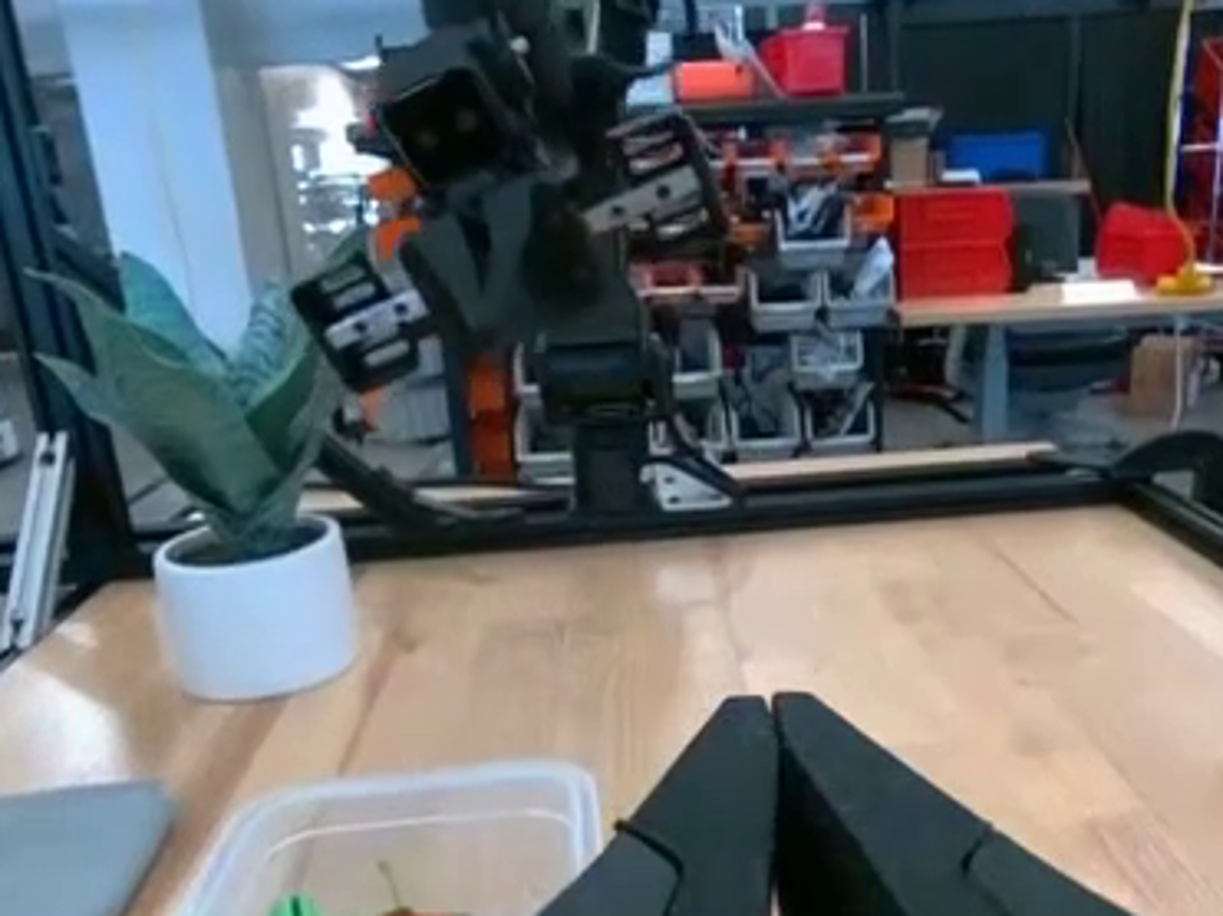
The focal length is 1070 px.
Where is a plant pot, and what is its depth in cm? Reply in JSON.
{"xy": [255, 617], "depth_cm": 53.8}
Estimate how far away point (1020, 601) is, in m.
0.608
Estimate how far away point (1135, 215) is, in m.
2.422
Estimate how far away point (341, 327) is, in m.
0.459
